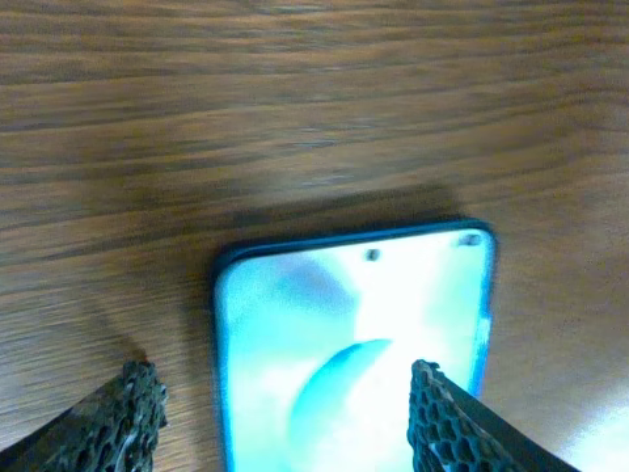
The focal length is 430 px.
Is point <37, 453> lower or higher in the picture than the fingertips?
Point <37, 453> is lower in the picture.
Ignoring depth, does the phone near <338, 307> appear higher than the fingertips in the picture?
Yes.
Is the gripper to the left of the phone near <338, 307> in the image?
yes
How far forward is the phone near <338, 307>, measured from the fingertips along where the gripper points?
I'd say 0.011 meters.
